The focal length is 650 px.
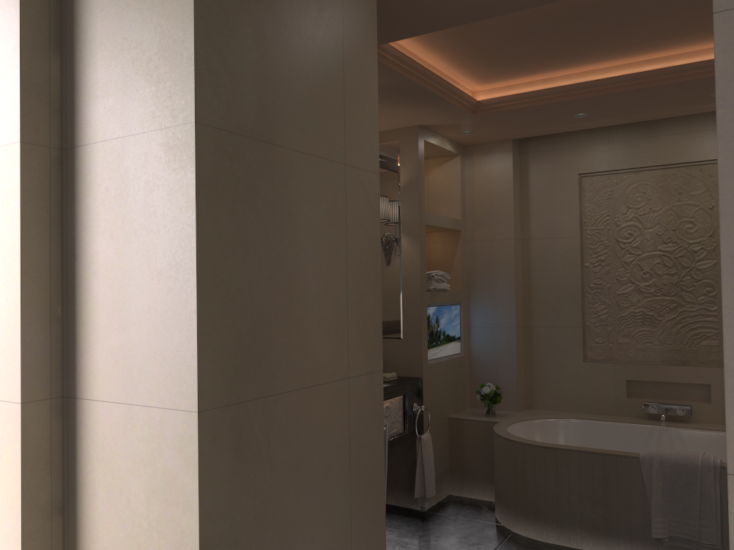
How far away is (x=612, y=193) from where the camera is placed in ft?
14.7

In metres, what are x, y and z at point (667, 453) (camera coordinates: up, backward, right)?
(-0.91, -3.30, 1.52)

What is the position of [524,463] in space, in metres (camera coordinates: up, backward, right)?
(-1.08, -3.72, 0.90)

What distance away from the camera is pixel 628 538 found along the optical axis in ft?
11.1

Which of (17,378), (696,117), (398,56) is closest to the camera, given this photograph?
(17,378)

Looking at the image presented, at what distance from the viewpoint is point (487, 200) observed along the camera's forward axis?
188 inches

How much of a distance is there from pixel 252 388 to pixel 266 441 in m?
0.15

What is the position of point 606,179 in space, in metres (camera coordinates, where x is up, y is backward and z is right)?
(0.67, -4.51, 1.67)

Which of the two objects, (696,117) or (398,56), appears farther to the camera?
(696,117)

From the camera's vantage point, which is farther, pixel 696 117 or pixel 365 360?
pixel 696 117

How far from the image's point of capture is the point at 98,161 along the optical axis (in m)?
1.60

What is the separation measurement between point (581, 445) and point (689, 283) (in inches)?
50.3

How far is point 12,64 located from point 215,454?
1075mm

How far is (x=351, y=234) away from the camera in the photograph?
1.95 meters

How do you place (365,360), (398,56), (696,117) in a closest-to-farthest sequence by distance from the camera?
(365,360) → (398,56) → (696,117)

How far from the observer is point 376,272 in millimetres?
2070

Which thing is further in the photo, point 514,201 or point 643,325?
point 514,201

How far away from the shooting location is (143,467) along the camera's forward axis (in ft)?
4.91

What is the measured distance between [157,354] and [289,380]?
36cm

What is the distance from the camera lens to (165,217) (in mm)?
1469

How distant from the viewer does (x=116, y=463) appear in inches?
60.9

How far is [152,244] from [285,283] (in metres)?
0.35

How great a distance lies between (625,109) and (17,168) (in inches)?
137
